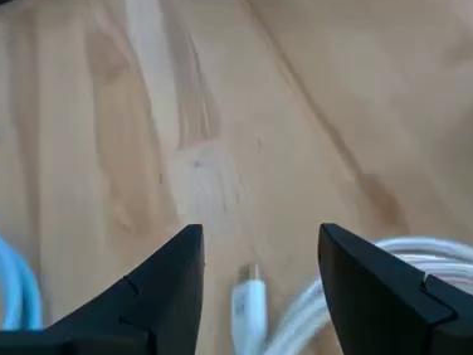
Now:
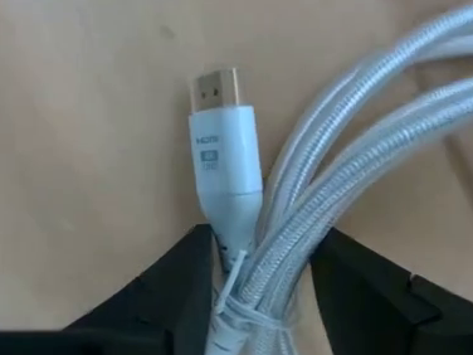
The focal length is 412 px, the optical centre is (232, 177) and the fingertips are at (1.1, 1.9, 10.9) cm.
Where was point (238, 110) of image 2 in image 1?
[256, 283]
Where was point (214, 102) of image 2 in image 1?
[245, 279]
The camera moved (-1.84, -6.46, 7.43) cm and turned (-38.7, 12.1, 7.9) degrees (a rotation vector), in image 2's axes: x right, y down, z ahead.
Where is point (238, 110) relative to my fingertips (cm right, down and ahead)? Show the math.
Match in image 1: (256, 283)
Lens distortion: small
With the camera's turn undone = (256, 283) rotated by (38.7, -12.1, -7.9) degrees = (158, -7)
Shift in y = -7 - 110 = -117 px
Pixels from centre = -7 - 177 = -184 px
Depth = (focal length * move down - pixels from centre * move ahead) / shift = (412 * (-6.46) - (-184) * 7.43) / (-117) = (-2661.52 - (-1367.12)) / (-117) = -1294.4 / (-117) = 11.1 cm
Right of the camera = (x - centre x) * depth / focal length = (238 - 232) * 11.1 / 412 = 0.2 cm
Down from the camera = (y - centre y) * depth / focal length = (110 - 177) * 11.1 / 412 = -1.8 cm
Offset = (right, down, depth) - fingertips = (0.2, -1.8, 11.1) - (1.1, 1.9, 10.9) = (-0.9, -3.7, 0.2) cm
Would the fingertips close on that exact spot? no
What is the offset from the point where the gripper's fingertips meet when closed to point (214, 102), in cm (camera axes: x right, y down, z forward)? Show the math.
Match in image 1: (245, 279)
Lens distortion: small
With the camera's turn undone = (245, 279) rotated by (38.7, -12.1, -7.9) degrees = (146, -11)
Shift in y = -11 - 102 = -113 px
Pixels from centre = -11 - 177 = -188 px
Depth = (focal length * move down - pixels from centre * move ahead) / shift = (412 * (-6.46) - (-188) * 7.43) / (-113) = (-2661.52 - (-1396.84)) / (-113) = -1264.68 / (-113) = 11.2 cm
Right of the camera = (x - centre x) * depth / focal length = (214 - 232) * 11.2 / 412 = -0.5 cm
Down from the camera = (y - centre y) * depth / focal length = (102 - 177) * 11.2 / 412 = -2.0 cm
Offset = (right, down, depth) - fingertips = (-0.5, -2.0, 11.2) - (1.1, 1.9, 10.9) = (-1.6, -3.9, 0.3) cm
Would the fingertips close on that exact spot? no
